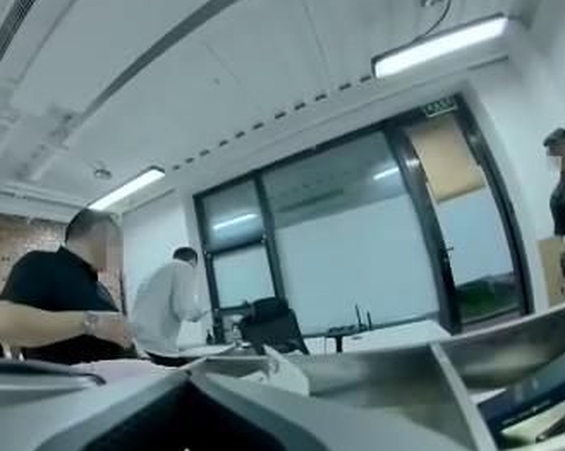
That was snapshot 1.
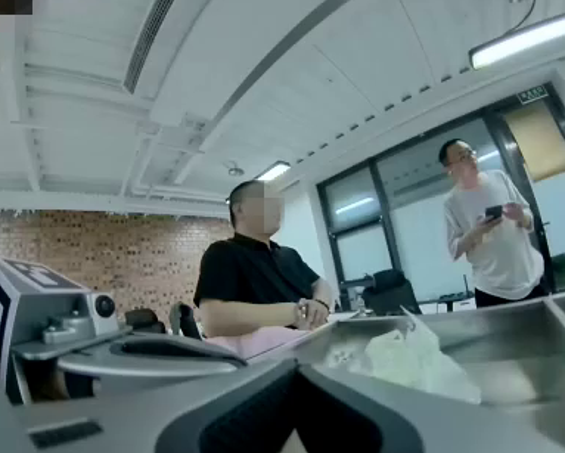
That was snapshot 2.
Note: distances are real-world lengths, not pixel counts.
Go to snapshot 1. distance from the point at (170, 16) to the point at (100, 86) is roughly 0.62 m
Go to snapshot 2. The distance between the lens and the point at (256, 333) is 0.51 m.
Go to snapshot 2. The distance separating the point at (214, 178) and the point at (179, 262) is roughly 1.31 m.
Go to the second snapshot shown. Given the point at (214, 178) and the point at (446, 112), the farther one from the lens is the point at (214, 178).
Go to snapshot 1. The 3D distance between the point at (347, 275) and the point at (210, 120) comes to 2.10 m.
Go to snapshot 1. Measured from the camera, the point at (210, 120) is 2.47 m away.
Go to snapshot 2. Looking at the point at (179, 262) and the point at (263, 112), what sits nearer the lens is the point at (263, 112).
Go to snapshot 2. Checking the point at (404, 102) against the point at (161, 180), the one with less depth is the point at (404, 102).
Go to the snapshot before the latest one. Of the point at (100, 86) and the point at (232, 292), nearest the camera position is the point at (100, 86).
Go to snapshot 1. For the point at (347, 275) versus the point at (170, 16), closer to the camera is the point at (170, 16).
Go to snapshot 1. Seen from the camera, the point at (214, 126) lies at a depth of 2.56 m.
